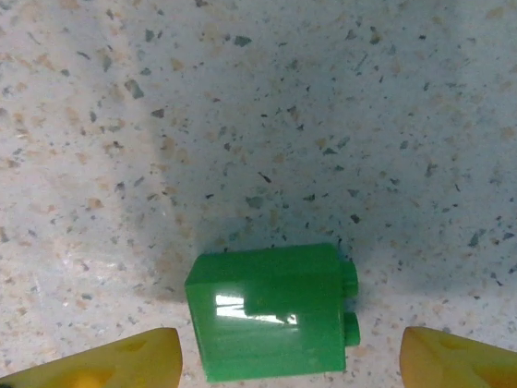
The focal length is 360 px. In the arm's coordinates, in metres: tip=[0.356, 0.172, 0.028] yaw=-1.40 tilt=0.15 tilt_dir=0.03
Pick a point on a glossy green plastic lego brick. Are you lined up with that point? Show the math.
Glossy green plastic lego brick: pixel (266, 311)
Spot straight below the gripper: (290, 344)
Offset right in the picture ≈ -0.006 m
Offset up in the picture ≈ 0.010 m
Picture right, in the arm's axes = (cos(yaw), sin(yaw)) = (cos(-1.40), sin(-1.40)) = (0.170, -0.985)
Picture up, in the arm's axes = (-sin(yaw), cos(yaw)) = (0.985, 0.170)
Move = offset right × picture right + offset up × picture up = -0.006 × (0.170, -0.985) + 0.010 × (0.985, 0.170) = (0.009, 0.008) m
Target = tip + move = (0.356, 0.172) + (0.009, 0.008) = (0.365, 0.180) m
Distance to move = √(0.009² + 0.008²) = 0.012 m
Lined up (within 0.02 m)? 0.012 < 0.02, so yes
